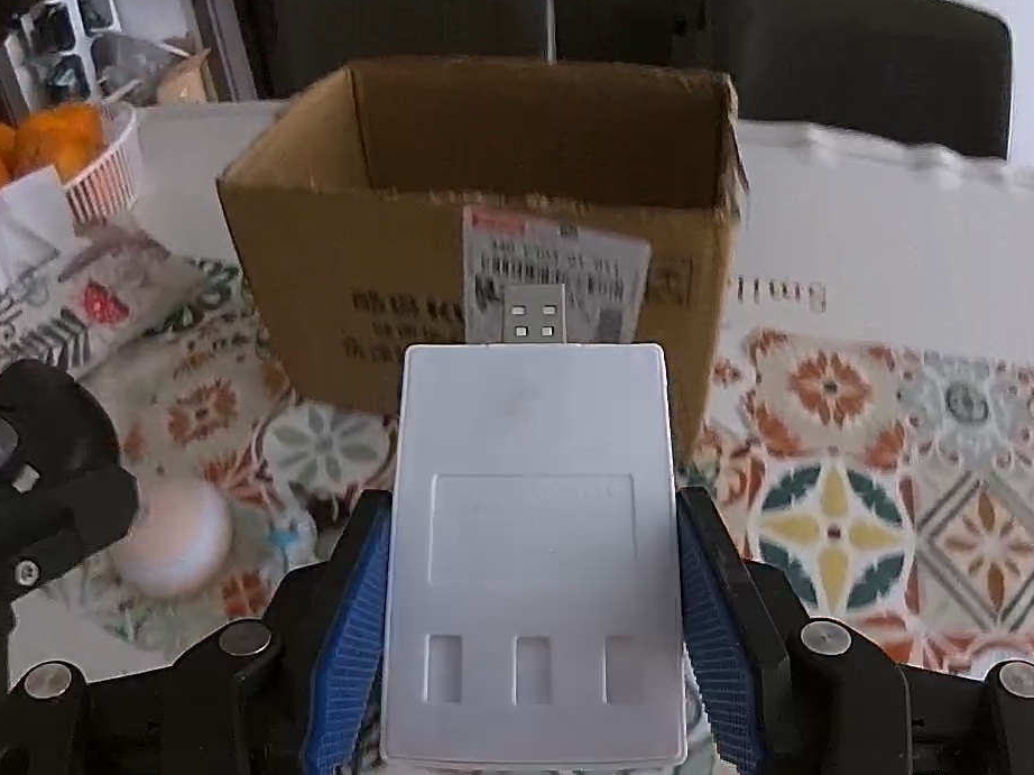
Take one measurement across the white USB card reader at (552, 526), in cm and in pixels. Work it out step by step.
True span ≈ 4.7 cm
Opposite edges: (392, 529), (676, 525)
Span in pixels = √((676 − 392)² + (529 − 525)²) = 284 px
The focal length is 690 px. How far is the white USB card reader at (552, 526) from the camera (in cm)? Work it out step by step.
Depth = focal length × true span / span in pixels = 690 × 4.7 / 284 = 11.4 cm
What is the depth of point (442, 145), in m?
0.420
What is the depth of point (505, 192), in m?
0.432
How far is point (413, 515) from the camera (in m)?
0.112
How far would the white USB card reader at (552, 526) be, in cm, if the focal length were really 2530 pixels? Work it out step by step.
Depth = focal length × true span / span in pixels = 2530 × 4.7 / 284 = 41.9 cm
